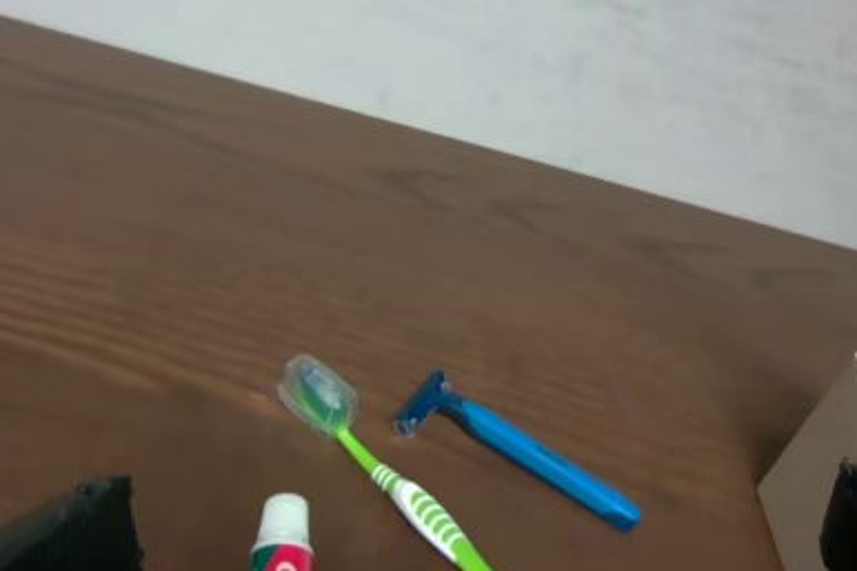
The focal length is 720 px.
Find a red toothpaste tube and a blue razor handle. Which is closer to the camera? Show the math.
Red toothpaste tube: pixel (280, 554), depth ≈ 24.0 cm
Blue razor handle: pixel (558, 472), depth ≈ 31.9 cm
Depths: 24.0 < 31.9
Closer: red toothpaste tube
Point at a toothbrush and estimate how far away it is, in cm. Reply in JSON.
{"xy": [316, 394], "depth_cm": 31.5}
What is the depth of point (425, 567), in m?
0.27
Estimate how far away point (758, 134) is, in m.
0.60
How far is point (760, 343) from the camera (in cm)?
47.9
